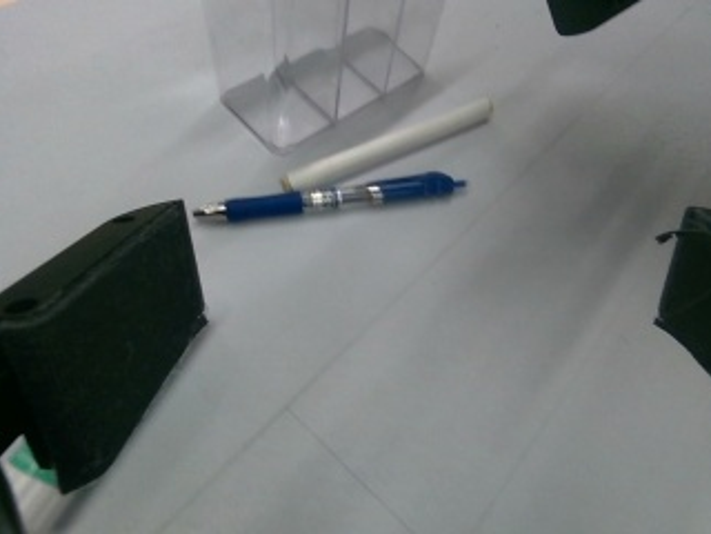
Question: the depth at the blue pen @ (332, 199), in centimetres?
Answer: Roughly 25.8 centimetres.

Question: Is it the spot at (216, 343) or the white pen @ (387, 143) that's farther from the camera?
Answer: The more distant is the white pen @ (387, 143).

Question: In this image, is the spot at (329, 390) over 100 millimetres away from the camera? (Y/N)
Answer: Y

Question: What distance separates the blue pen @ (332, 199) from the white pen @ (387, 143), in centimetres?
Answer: approx 5.2 centimetres

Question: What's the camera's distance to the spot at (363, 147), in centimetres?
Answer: About 27.5 centimetres.

